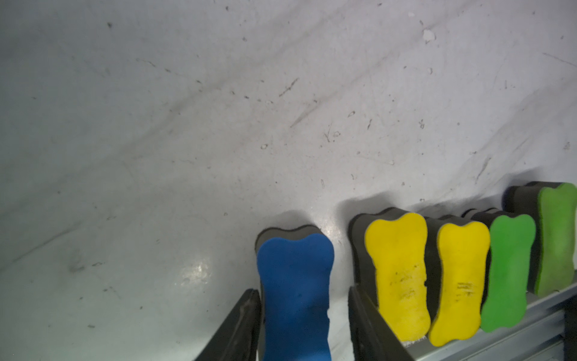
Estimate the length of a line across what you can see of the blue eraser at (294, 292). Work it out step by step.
Real size ≈ 3.1 cm
Edges: (261, 292), (328, 292)
Size in the image = 328 − 261 = 67 px
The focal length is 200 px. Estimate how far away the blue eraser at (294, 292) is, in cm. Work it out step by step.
Depth = focal length × real size / size in the image = 200 × 3.1 / 67 = 9.3 cm
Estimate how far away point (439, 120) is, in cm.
12.1
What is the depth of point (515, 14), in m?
0.124
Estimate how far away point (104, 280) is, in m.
0.091
